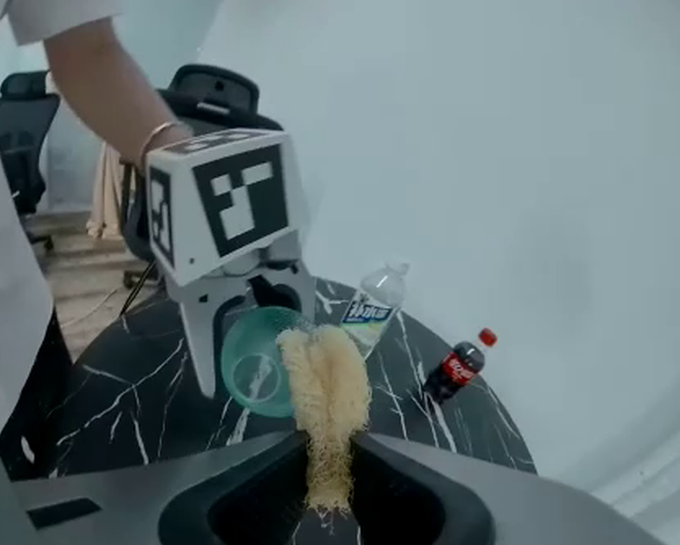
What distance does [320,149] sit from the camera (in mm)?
1109

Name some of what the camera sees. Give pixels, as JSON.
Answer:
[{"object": "pale scrubber", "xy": [323, 377]}]

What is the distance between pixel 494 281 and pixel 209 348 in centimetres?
75.6

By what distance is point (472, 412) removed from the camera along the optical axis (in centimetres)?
41.4

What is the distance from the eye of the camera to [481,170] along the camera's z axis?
0.679 m

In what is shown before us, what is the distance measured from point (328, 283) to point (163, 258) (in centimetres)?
49.8

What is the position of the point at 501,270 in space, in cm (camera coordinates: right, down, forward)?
(47.2, -1.9, 65.9)

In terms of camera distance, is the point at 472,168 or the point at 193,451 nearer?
the point at 193,451

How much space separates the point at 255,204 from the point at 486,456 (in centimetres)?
50.7

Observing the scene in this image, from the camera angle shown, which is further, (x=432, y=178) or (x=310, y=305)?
(x=432, y=178)

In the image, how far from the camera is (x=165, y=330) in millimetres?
295

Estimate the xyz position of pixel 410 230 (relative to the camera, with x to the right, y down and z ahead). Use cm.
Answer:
(24.2, -14.7, 84.7)

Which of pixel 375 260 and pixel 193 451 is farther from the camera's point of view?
pixel 375 260

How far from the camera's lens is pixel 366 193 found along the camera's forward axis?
3.141 feet

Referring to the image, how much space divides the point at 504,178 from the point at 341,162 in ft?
2.085

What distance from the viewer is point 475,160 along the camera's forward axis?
68.9 cm

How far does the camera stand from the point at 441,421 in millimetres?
361

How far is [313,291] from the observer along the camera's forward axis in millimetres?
225
